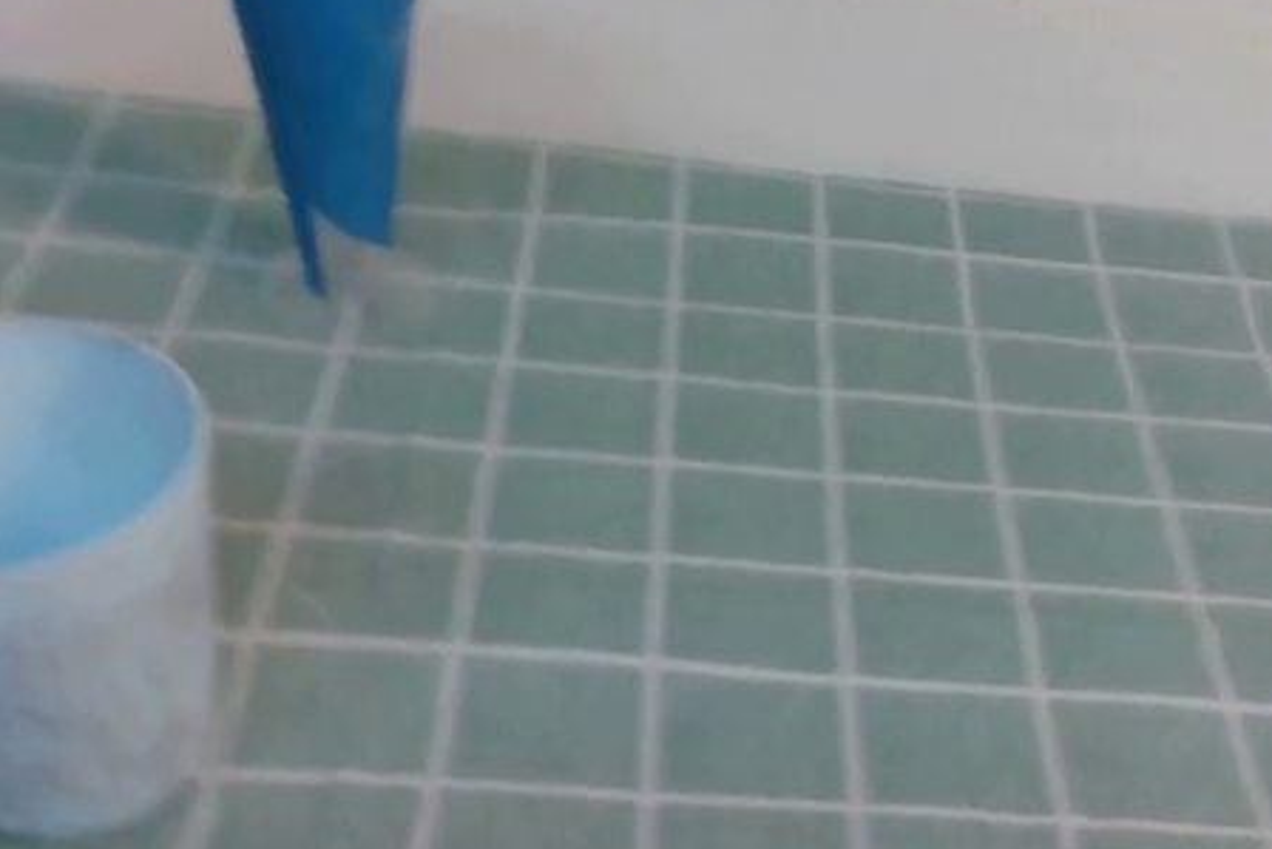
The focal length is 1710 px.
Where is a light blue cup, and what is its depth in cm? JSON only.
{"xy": [61, 569], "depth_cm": 31.3}
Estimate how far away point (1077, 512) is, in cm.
46.9
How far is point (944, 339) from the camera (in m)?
0.524
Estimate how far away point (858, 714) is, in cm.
40.6
